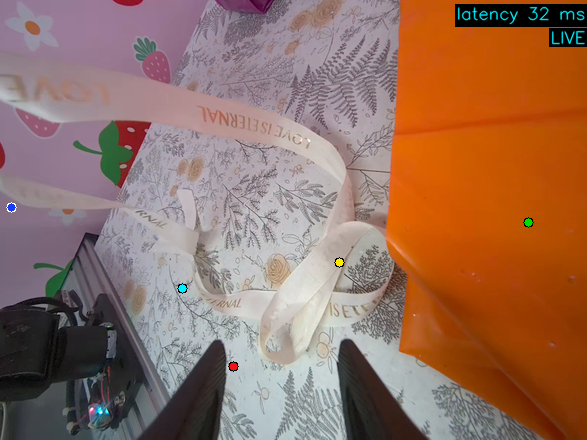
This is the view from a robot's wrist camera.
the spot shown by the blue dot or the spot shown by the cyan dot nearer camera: spot shown by the cyan dot
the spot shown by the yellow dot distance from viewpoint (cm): 20.3
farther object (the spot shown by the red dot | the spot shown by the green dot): spot shown by the red dot
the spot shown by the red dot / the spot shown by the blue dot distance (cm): 54.8
